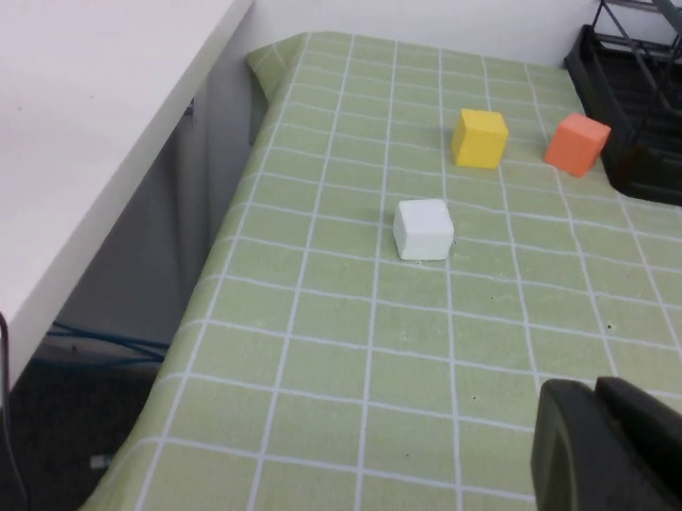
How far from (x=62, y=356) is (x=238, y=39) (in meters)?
0.830

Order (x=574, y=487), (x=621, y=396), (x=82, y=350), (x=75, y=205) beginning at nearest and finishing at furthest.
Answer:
1. (x=574, y=487)
2. (x=621, y=396)
3. (x=75, y=205)
4. (x=82, y=350)

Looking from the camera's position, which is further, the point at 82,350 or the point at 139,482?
the point at 82,350

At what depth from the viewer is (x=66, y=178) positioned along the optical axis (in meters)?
0.414

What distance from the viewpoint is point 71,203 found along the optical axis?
0.395 m

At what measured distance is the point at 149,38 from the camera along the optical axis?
1.940ft

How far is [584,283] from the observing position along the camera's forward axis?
45.8cm

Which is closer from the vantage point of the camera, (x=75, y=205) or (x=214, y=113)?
(x=75, y=205)

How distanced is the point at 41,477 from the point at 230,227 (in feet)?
3.155

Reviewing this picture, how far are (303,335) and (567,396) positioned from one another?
0.294 meters

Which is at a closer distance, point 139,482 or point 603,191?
point 139,482

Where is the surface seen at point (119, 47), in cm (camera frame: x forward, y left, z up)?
(57.0, 19.1, 19.1)

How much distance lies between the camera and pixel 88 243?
0.398m

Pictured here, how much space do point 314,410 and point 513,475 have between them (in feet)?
0.352

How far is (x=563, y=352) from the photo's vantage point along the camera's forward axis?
40.2 centimetres

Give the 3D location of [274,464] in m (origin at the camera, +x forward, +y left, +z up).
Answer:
(0.322, 0.031, -0.100)

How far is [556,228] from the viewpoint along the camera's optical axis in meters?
0.508

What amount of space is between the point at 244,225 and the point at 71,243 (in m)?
0.128

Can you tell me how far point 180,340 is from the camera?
382 millimetres

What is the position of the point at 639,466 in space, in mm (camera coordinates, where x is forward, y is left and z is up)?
(82, -38, -26)

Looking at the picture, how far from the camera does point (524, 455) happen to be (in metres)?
0.342

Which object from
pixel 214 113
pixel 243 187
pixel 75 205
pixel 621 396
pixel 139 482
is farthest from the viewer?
pixel 214 113

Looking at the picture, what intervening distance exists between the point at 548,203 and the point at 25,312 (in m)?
0.398
